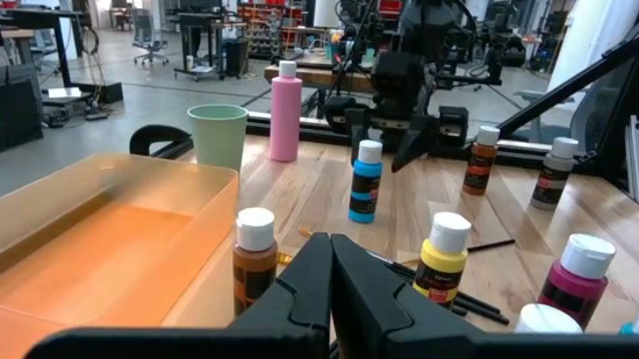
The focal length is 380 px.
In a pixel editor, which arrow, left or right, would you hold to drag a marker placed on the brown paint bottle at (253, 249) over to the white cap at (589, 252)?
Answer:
right
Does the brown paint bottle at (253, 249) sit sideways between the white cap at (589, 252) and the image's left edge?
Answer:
yes
